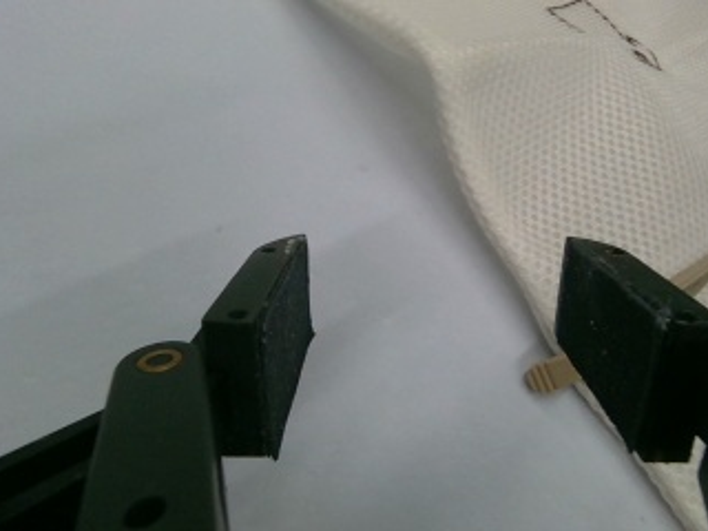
Q: Determine whether the spot at pixel (25, 56) is located at a distance greater than 80 millimetres from the camera. (yes/no)
A: Yes
Q: Determine whether the spot at pixel (348, 441) is located at a distance greater than 65 millimetres from the camera. (yes/no)
A: Yes
Q: Determine whether the spot at pixel (147, 224) is located at a distance greater than 80 millimetres from the camera. (yes/no)
A: Yes
Q: Determine whether the spot at pixel (244, 211) is located at a distance greater than 300 millimetres from the camera. (yes/no)
A: No
